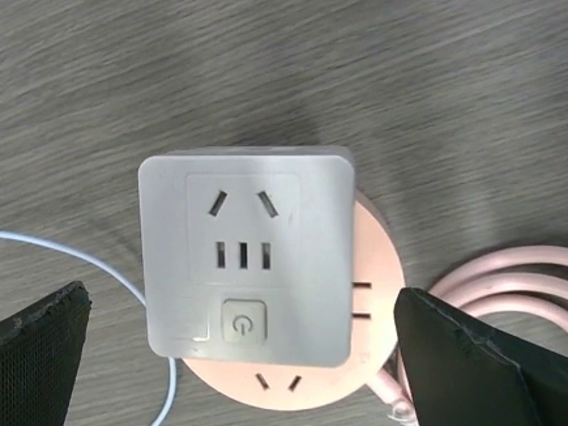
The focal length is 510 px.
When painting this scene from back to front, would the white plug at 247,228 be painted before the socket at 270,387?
No.

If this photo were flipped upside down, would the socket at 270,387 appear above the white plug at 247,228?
Yes.

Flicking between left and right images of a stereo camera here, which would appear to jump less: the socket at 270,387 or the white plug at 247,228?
The socket.

